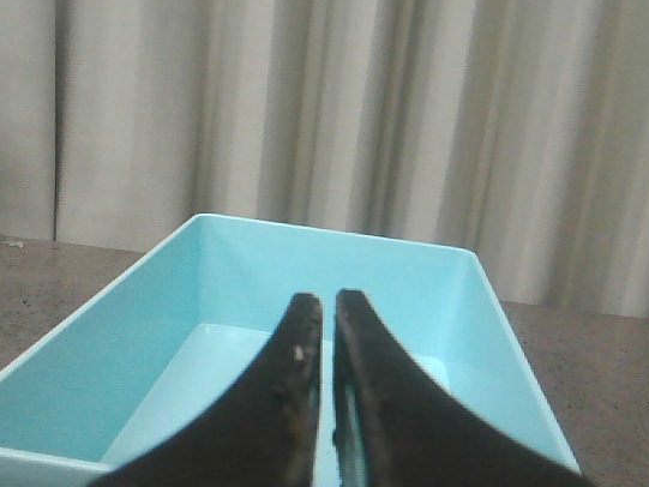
The lateral offset of the open blue box at (446, 314) from the gripper fingertips is 11 cm right.
In the pointing direction, the distance still to close between the jaws and the open blue box at (446, 314) is 33 cm.
